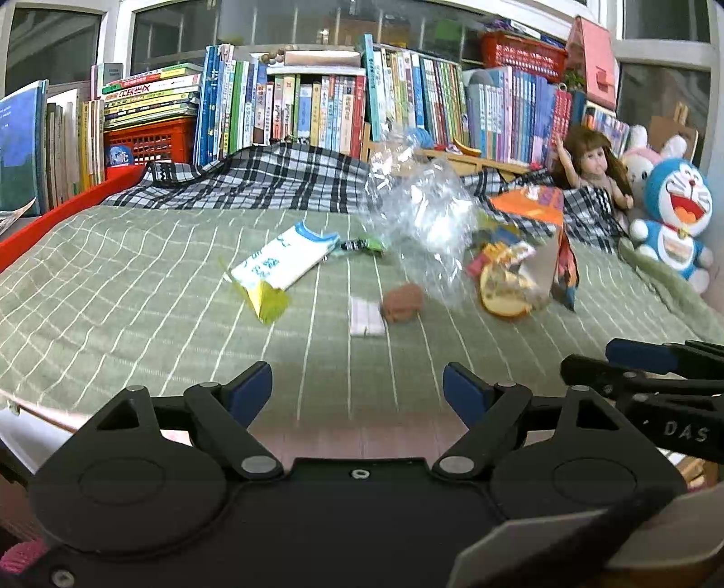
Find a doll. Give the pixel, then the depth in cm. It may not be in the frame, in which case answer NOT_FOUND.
x=593, y=167, 56.4 cm
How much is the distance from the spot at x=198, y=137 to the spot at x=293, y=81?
23.4 cm.
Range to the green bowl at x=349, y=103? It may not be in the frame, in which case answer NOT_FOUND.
NOT_FOUND
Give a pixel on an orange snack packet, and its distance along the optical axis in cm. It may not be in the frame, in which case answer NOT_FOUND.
x=529, y=212, 33.0 cm
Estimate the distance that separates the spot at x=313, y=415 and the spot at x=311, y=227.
28.6 cm.
